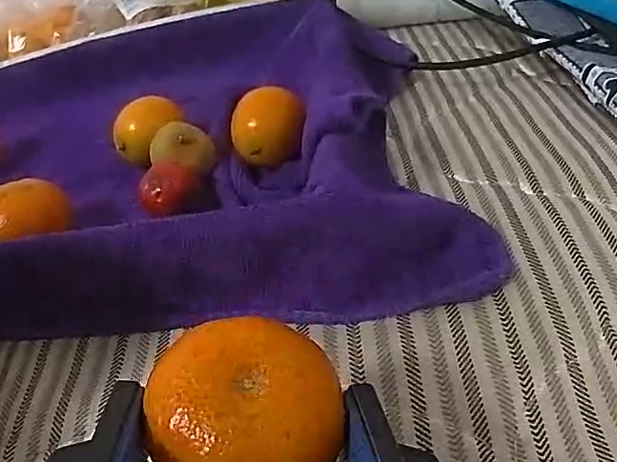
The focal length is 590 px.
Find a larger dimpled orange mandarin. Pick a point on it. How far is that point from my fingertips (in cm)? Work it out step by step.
Where the fingertips would meet: pixel (249, 411), depth ≈ 12.9 cm
Larger dimpled orange mandarin: pixel (245, 418), depth ≈ 10.1 cm
Ahead = object depth − fingertip depth = 10.1 − 12.9 = -2.8 cm
Right of the fingertips ≈ -0.1 cm
Down from the fingertips ≈ -0.7 cm
Total distance = √(ahead² + right² + down²) = √((-2.8)² + (-0.1)² + (-0.7)²) = 2.9 cm
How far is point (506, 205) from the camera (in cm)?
20.3
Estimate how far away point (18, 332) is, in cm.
21.1
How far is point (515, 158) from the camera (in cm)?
22.1
